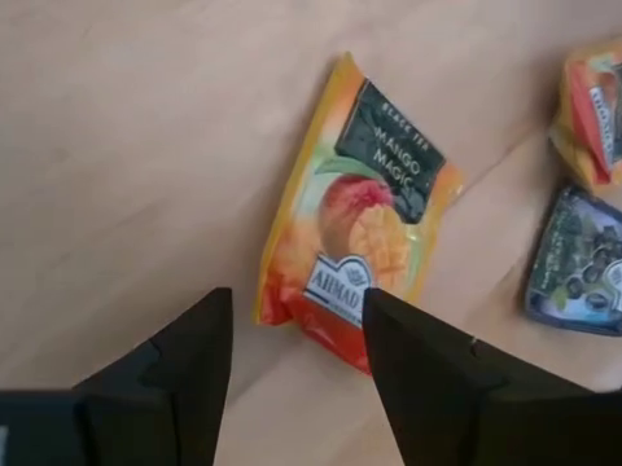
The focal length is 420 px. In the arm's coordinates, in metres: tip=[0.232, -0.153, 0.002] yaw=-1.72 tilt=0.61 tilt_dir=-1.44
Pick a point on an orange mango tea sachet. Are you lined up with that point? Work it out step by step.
Orange mango tea sachet: at (355, 233)
Going straight down, the gripper lands at: (300, 309)
Error right in the picture ≈ 0.020 m
Error up in the picture ≈ 0.018 m
Picture right, in the arm's axes = (cos(yaw), sin(yaw)) = (cos(-1.72), sin(-1.72)) = (-0.149, -0.989)
Picture up, in the arm's axes = (-sin(yaw), cos(yaw)) = (0.989, -0.149)
Move = error right · picture right + error up · picture up = 0.020 · (-0.149, -0.989) + 0.018 · (0.989, -0.149) = (0.015, -0.022) m
Target = tip + move = (0.232, -0.153) + (0.015, -0.022) = (0.247, -0.175) m
Length of the move = √(0.015² + (-0.022)²) = 0.027 m
Lined up (within 0.02 m)? 0.027 ≥ 0.02, so no
